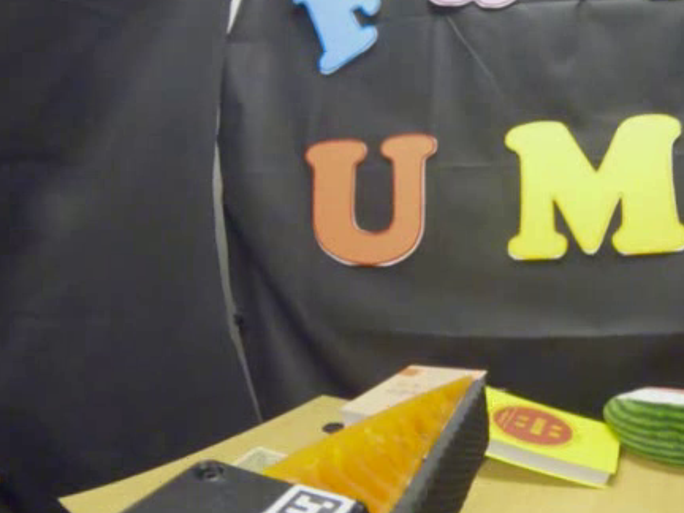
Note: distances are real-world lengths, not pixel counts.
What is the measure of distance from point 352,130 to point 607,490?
96.8 centimetres

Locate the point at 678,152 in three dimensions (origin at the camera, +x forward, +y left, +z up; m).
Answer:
(0.768, -0.611, 0.216)

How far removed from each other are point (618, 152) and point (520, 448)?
0.645m

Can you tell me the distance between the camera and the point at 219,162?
1.344 m

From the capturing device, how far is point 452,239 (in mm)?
1025

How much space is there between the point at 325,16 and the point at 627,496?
52.89 inches

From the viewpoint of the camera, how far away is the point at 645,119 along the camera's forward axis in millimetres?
800

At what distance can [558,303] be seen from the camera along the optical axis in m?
0.914

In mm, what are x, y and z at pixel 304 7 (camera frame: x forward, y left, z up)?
(1259, 171, 738)

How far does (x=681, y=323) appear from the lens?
2.547ft

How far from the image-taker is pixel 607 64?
32.76 inches

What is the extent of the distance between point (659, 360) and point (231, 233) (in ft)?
3.524

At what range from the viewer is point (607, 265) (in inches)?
33.84

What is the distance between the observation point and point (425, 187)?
1054 mm

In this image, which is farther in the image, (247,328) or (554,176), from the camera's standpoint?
(247,328)

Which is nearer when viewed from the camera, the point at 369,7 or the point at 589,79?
the point at 589,79

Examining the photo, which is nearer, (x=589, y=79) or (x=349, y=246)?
(x=589, y=79)

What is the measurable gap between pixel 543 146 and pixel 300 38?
0.756 meters

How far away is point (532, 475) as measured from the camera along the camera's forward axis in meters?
0.729

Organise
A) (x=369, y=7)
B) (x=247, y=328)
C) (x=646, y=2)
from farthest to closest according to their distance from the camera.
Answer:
(x=247, y=328) > (x=369, y=7) > (x=646, y=2)

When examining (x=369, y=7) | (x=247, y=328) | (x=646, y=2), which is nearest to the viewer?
(x=646, y=2)

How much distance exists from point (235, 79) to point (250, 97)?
0.093 metres

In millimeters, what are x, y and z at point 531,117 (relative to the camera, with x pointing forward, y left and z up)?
(930, -370, 318)
